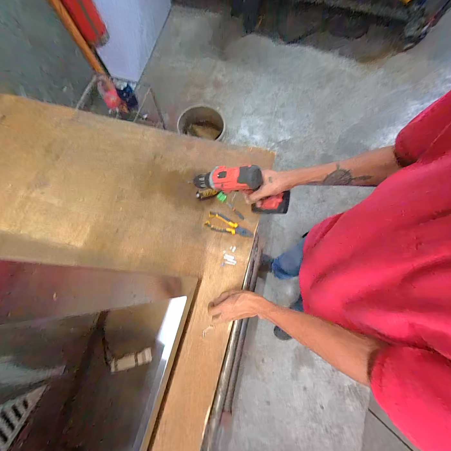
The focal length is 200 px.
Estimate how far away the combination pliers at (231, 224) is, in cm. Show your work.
Opposite edges: (208, 219), (253, 236)
Real span across the line of sight ≈ 16.2 cm
Span in pixels = √((253 − 208)² + (236 − 219)²) = 48 px
Distance from the camera = focal length × real span / span in pixels = 200 × 16.2 / 48 = 67.5 cm
